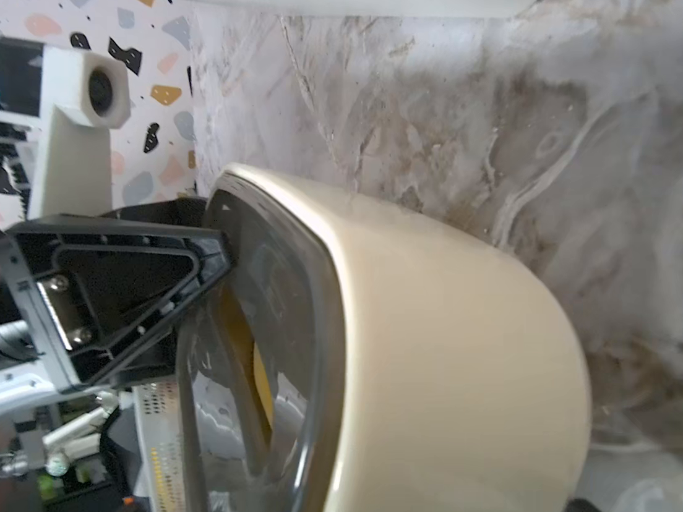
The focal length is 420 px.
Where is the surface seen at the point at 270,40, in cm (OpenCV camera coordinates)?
(-5.0, -14.2, 30.8)

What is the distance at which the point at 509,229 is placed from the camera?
5.43 inches

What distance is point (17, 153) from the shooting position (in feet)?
0.70

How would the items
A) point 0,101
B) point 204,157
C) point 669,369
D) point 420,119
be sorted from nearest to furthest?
point 669,369 < point 420,119 < point 0,101 < point 204,157

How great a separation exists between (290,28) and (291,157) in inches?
2.92

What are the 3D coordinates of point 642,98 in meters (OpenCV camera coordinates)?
(0.074, -0.036, 0.101)

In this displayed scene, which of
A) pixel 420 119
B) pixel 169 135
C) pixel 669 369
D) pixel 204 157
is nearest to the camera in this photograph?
pixel 669 369

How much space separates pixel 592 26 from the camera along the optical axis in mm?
112

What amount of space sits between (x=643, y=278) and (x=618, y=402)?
3.3 cm

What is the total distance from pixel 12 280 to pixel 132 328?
45 mm

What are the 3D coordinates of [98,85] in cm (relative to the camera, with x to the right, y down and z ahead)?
(-11.7, -7.6, 21.1)

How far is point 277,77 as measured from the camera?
0.30 metres

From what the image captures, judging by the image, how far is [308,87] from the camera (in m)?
0.26

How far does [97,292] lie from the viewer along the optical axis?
16.7 centimetres

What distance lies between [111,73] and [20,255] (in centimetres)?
10.3

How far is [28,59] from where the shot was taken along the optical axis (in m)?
0.20

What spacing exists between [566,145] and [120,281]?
6.64 inches

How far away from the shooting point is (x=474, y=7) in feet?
0.41

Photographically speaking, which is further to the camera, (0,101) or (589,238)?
(0,101)

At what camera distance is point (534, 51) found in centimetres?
12.6

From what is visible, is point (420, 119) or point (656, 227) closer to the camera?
point (656, 227)

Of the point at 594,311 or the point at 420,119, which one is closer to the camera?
the point at 594,311

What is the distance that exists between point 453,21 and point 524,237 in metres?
0.08
